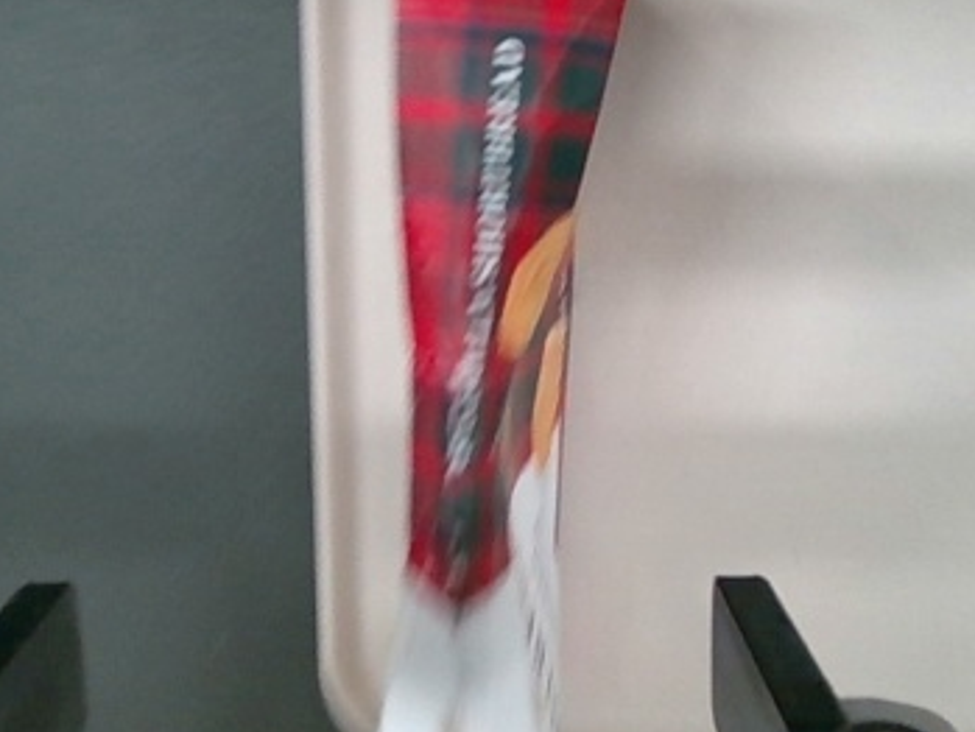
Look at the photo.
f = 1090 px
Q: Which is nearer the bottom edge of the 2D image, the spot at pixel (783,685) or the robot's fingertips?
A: the spot at pixel (783,685)
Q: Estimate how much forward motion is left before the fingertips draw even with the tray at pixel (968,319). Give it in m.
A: 0.134
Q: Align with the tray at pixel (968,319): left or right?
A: right
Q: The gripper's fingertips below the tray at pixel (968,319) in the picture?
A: yes
